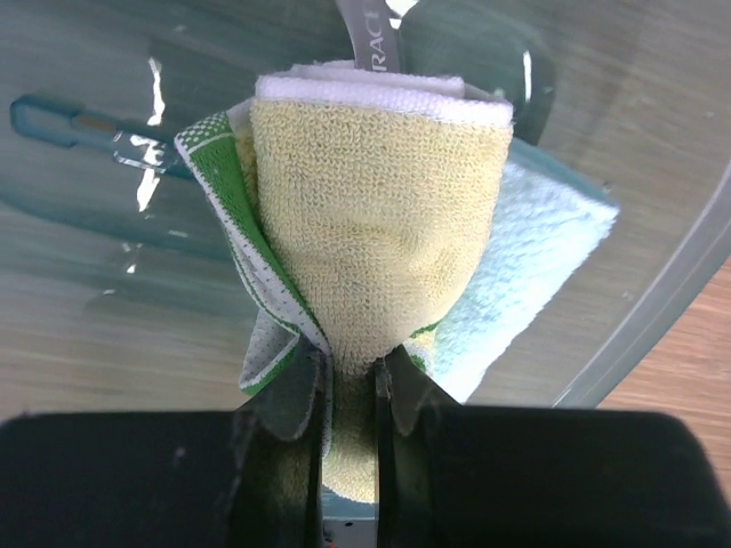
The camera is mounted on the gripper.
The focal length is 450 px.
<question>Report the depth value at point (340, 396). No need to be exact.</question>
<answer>About 12 cm</answer>
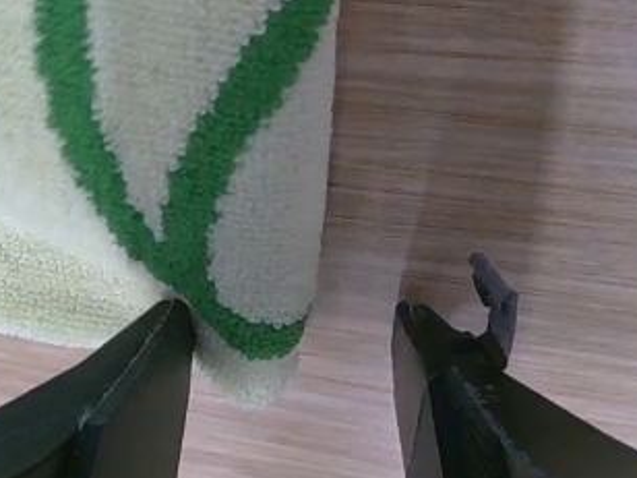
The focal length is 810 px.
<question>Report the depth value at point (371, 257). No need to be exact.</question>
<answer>About 15 cm</answer>
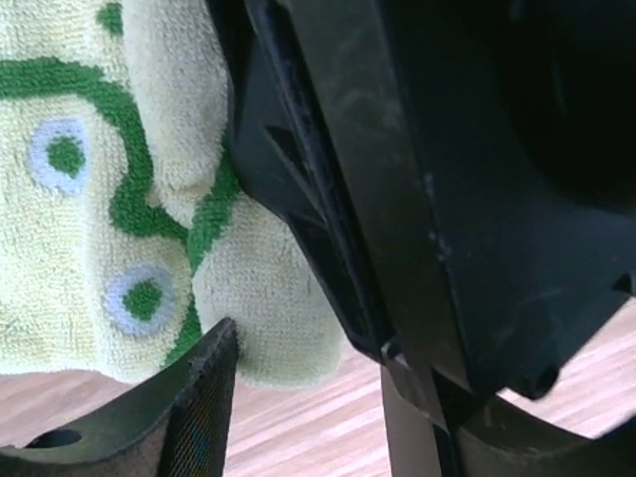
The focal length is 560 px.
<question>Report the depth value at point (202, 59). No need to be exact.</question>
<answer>About 12 cm</answer>
